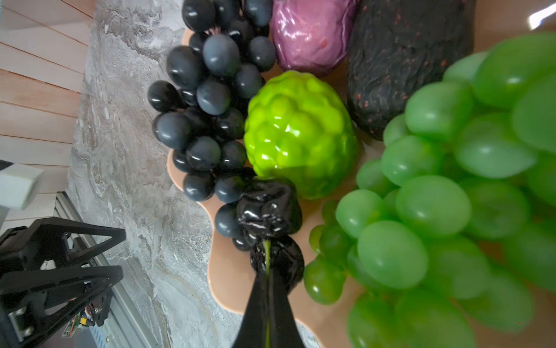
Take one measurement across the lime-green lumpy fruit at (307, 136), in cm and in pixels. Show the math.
True size ≈ 6.5 cm
Edge pixels: (248, 106), (355, 161)
Size in the image = √((355 − 248)² + (161 − 106)²) = 120 px
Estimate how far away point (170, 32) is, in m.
0.286
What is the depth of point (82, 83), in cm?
53.6
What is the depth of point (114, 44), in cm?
39.1
